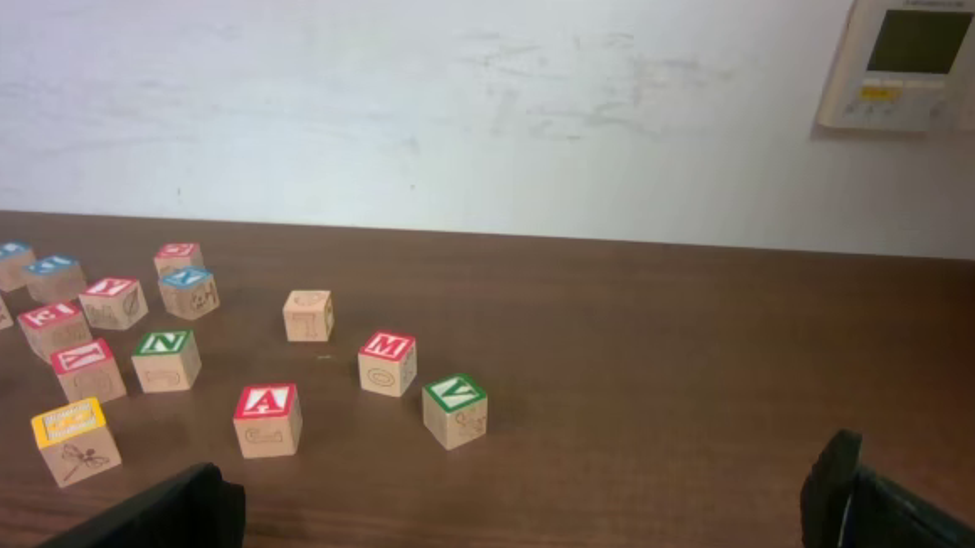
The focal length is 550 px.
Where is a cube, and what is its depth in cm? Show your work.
Position in the image: (74, 441)
Edge pixels: (61, 408), (89, 477)
Span in pixels = sqrt((89 - 61)^2 + (477 - 408)^2) = 74 px
Physical span: about 4.1 cm
Depth = focal length * physical span / span in pixels = 550 * 4.1 / 74 = 30.5 cm
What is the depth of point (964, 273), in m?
0.598
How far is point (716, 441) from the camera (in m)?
0.352
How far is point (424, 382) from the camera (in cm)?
39.0
